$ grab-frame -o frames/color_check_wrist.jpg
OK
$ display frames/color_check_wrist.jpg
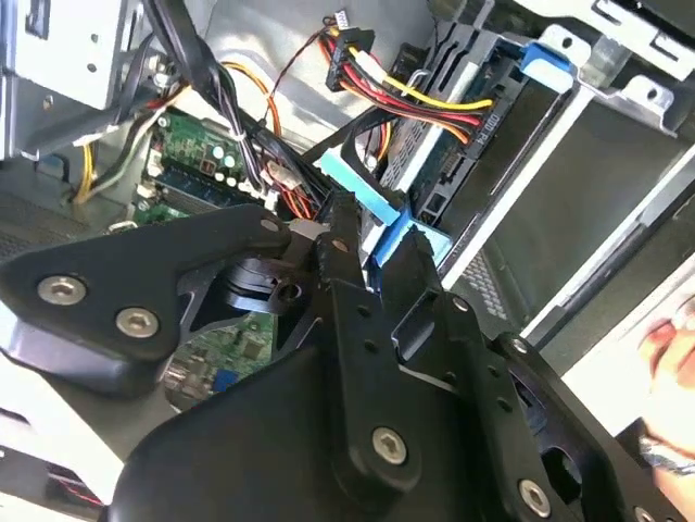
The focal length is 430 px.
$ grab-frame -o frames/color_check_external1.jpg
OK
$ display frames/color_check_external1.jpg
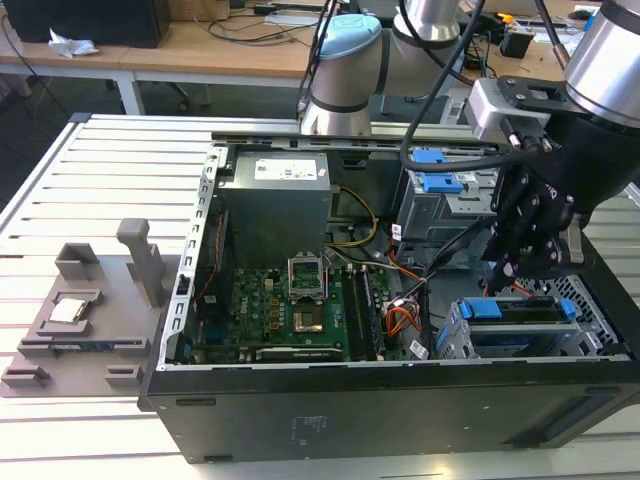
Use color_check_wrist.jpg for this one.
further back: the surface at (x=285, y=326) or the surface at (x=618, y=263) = surface at (x=618, y=263)
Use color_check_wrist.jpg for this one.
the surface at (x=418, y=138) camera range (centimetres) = 18
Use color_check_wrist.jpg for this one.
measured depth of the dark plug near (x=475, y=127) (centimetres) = 15
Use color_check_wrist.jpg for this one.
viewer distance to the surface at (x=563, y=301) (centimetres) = 18
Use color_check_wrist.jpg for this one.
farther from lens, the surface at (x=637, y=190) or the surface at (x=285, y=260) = surface at (x=637, y=190)
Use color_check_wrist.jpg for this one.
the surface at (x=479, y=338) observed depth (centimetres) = 11
